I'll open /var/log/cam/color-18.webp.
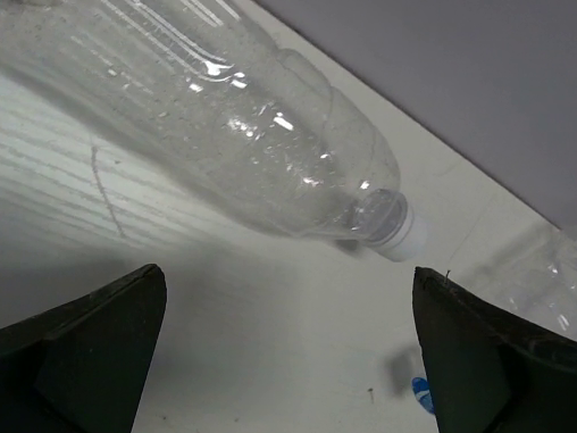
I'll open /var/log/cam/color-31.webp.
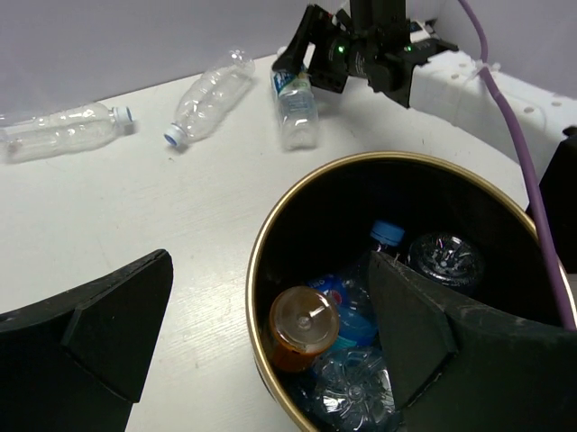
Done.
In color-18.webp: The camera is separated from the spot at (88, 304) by 4 inches.
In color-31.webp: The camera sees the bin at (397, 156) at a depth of 11 inches.
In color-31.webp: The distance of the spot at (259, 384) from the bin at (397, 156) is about 13 inches.
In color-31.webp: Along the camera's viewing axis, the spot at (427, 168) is 11 inches out.
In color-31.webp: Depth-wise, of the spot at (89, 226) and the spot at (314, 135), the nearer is the spot at (89, 226).
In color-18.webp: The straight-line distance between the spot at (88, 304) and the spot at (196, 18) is 6 inches.
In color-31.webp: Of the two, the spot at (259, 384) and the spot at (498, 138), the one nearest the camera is the spot at (498, 138).
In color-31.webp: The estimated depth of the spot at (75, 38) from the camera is 21 inches.
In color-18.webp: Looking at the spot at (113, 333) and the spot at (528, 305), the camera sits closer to the spot at (113, 333).
